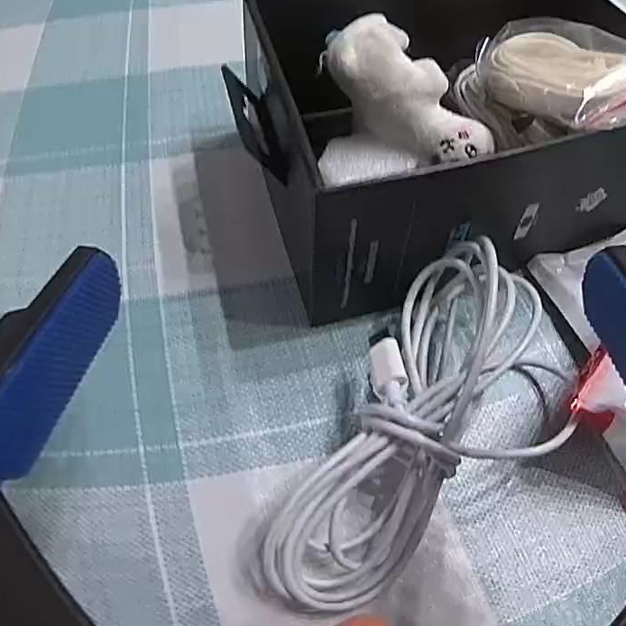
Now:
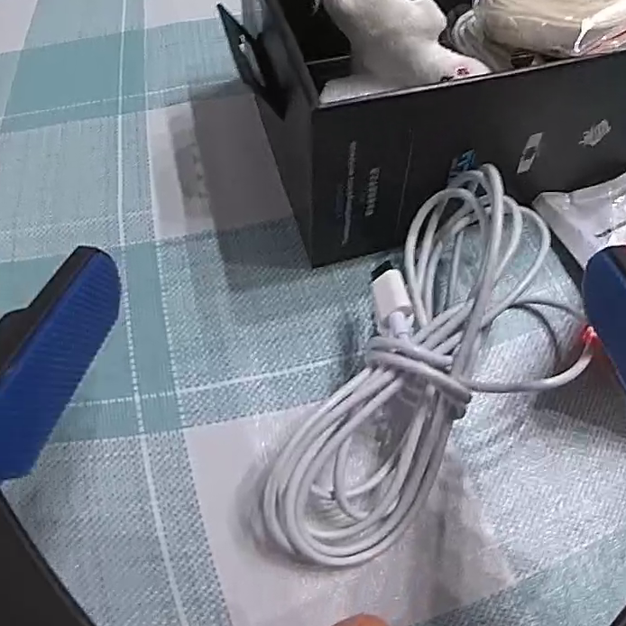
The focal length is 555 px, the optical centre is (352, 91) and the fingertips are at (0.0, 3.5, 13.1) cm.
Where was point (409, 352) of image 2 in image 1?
[403, 420]
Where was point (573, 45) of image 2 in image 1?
[573, 116]
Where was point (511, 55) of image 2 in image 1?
[513, 115]
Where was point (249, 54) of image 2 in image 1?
[252, 118]
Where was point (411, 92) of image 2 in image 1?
[412, 175]
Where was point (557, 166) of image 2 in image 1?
[553, 230]
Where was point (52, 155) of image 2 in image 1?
[57, 202]
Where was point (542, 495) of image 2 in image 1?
[525, 547]
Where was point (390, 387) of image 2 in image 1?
[384, 451]
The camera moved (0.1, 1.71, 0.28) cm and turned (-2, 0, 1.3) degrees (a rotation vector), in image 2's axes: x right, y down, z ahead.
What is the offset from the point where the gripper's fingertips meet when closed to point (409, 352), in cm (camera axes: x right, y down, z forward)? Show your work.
Match in image 1: (403, 420)
Lens distortion: too large to triangulate
Depth ≈ 13.0 cm
Right of the camera ≈ 1.5 cm
Down from the camera ≈ 6.6 cm
Offset = (right, down, depth) − fingertips = (1.5, 6.6, 13.0) − (0.0, 3.5, 13.1) = (1.5, 3.1, -0.1) cm
Between the fingers? no
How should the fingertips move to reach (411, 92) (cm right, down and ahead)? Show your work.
Match in image 1: (412, 175)
Lens distortion: small
With the camera's turn undone = (412, 175) rotated by (2, 0, -1.3) degrees = (413, 154)
Parallax in y = 154 − 92 = 62 px
Pixels from centre = 154 − 91 = 63 px
Depth = (focal length × move down − pixels from centre × move ahead) ÷ parallax = (555 × 1.71 − 63 × 0.28) ÷ 62 = (949.05 − 17.64) ÷ 62 = 931.41 ÷ 62 = 15.0 cm
Right of the camera = (x − centre x) × depth ÷ focal length = (411 − 352) × 15.0 ÷ 555 = 1.6 cm
Down from the camera = (y − centre y) × depth ÷ focal length = (92 − 91) × 15.0 ÷ 555 = 0.0 cm
Offset = (right, down, depth) − fingertips = (1.6, 0.0, 15.0) − (0.0, 3.5, 13.1) = (1.6, -3.5, 1.9) cm
Between the fingers? no
